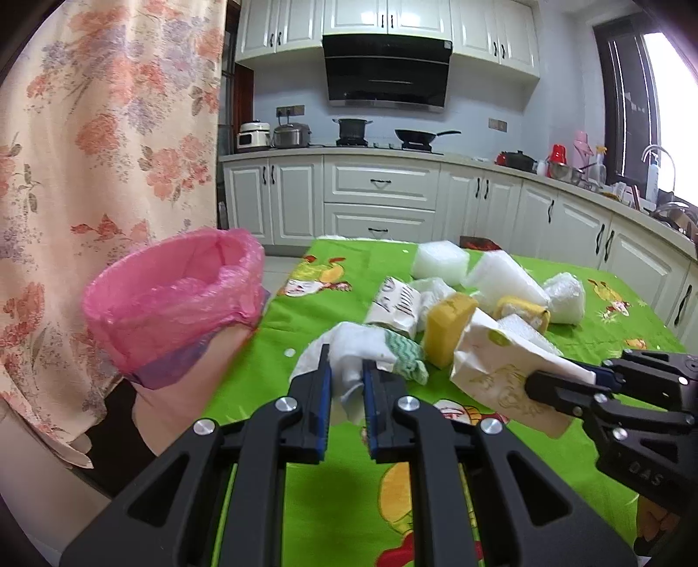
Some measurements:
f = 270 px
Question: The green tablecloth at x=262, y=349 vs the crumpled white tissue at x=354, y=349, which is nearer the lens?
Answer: the crumpled white tissue

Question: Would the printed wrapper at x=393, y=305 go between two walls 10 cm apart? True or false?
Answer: true

